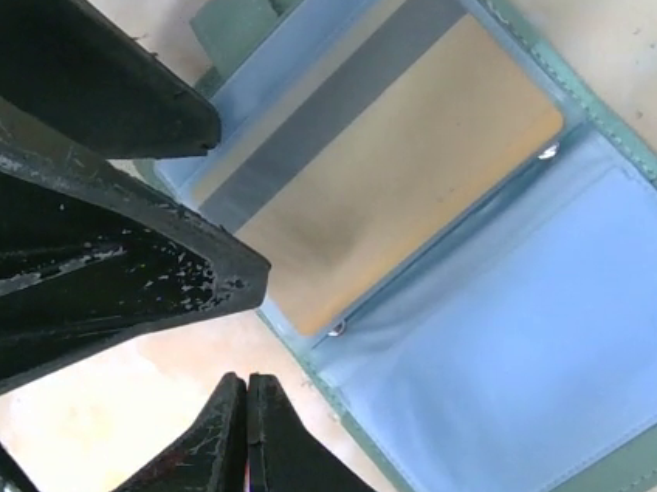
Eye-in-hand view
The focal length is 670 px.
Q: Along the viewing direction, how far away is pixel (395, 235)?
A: Around 0.177 m.
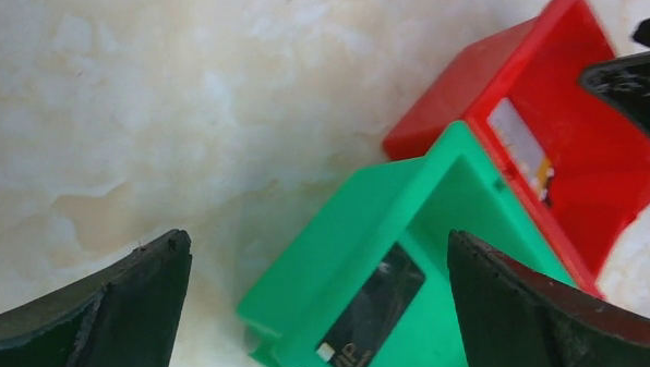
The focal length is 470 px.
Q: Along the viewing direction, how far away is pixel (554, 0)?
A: Around 0.236 m.
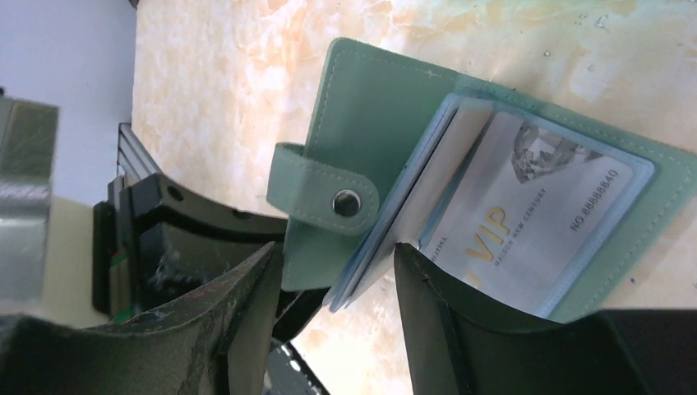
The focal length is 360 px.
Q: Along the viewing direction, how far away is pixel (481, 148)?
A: Around 0.158 m.
